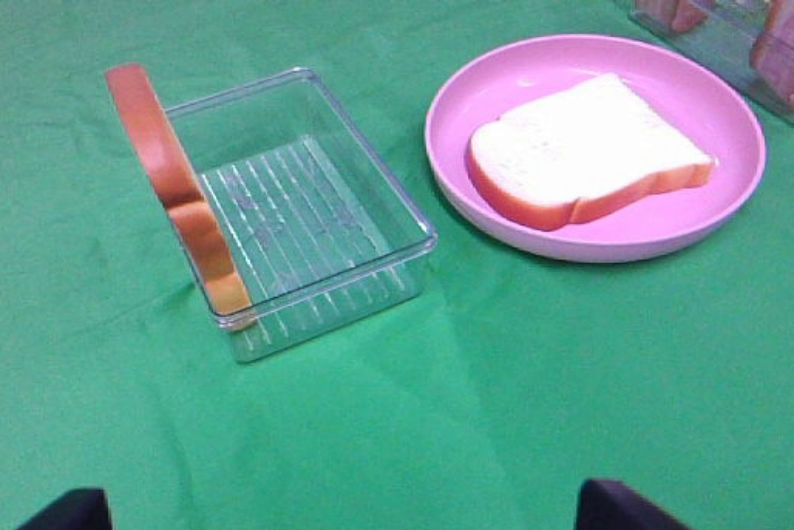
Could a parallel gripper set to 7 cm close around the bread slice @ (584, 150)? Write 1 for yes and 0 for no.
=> 0
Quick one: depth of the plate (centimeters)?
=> 56.1
